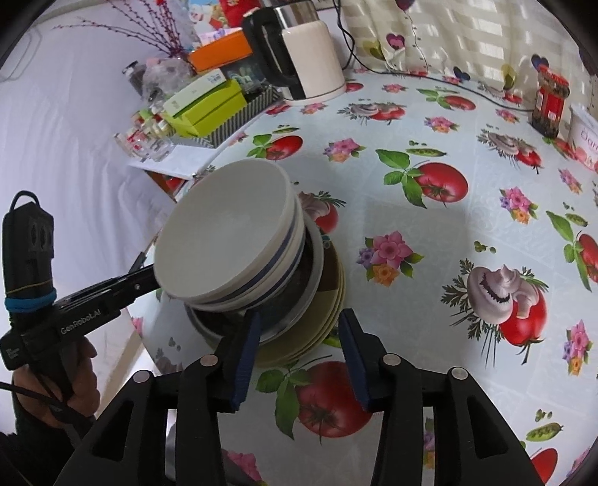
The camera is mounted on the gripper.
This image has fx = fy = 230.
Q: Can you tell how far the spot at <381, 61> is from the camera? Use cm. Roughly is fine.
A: About 43 centimetres.
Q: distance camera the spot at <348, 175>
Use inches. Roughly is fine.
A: About 11 inches.
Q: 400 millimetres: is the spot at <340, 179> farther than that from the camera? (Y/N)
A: N.
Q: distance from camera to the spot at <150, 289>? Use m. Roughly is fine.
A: About 0.16 metres.
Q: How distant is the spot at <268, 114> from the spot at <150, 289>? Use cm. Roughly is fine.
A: About 45 centimetres.
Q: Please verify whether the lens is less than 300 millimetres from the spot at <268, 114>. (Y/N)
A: N.
